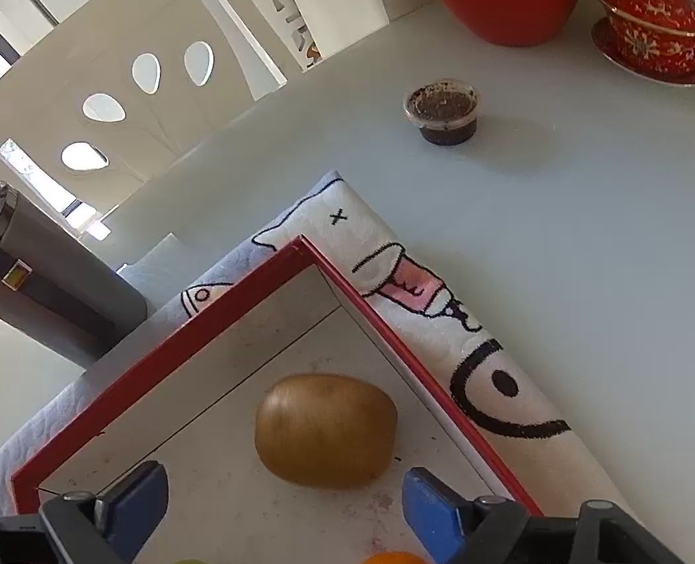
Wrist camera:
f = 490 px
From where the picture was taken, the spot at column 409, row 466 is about twenty-two centimetres away.
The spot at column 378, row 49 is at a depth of forty-six centimetres.
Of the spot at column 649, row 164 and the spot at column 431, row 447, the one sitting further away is the spot at column 649, row 164.
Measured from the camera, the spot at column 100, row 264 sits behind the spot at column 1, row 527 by twenty-five centimetres.
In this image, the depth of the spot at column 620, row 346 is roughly twenty-four centimetres.
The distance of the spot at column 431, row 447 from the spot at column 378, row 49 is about thirty-nine centimetres.
